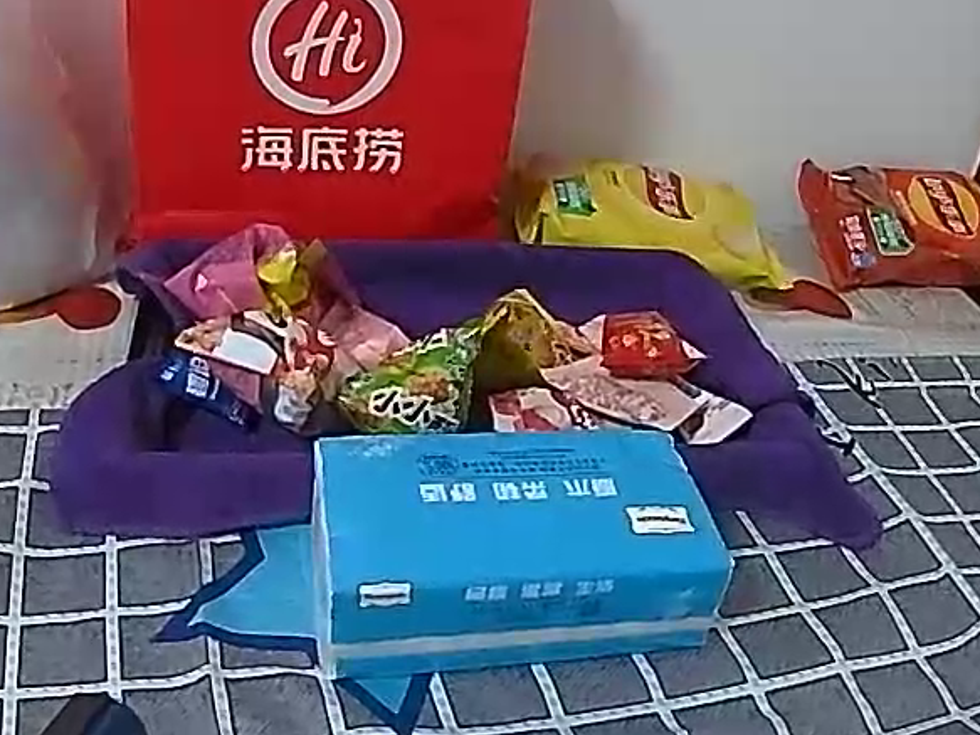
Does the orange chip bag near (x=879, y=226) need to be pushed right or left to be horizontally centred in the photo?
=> Left
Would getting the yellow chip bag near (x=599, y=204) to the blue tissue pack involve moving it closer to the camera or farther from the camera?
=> Closer
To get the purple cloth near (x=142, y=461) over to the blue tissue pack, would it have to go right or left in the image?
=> Right
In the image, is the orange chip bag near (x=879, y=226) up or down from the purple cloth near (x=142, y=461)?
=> Up
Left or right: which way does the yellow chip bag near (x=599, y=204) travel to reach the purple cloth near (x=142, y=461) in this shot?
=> Left
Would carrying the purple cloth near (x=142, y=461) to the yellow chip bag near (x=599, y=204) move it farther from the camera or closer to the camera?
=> Farther
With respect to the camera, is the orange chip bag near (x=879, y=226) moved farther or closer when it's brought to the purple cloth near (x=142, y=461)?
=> Closer
